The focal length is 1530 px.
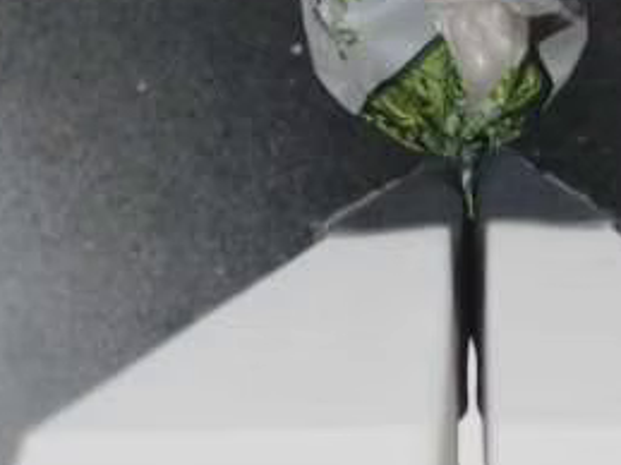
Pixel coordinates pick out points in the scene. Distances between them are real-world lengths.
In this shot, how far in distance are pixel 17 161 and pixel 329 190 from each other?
7.6 cm

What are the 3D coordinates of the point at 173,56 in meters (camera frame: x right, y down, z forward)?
(-0.033, -0.043, 0.381)

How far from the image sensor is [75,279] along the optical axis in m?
0.37

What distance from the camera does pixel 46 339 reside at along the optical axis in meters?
0.36

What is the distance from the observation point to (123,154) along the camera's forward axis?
0.37 metres

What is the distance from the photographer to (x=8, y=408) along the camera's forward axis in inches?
14.09

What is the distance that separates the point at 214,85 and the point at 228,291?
0.05 metres

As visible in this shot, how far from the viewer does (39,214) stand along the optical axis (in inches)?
14.64

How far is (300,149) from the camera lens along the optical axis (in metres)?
0.37

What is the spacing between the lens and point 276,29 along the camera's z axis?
380 millimetres

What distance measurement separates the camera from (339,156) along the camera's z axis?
14.44 inches

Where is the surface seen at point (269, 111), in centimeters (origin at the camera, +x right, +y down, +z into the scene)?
(-1.0, -2.9, 37.3)

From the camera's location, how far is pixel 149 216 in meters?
0.37

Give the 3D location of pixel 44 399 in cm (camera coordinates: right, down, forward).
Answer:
(-6.1, 3.8, 35.7)
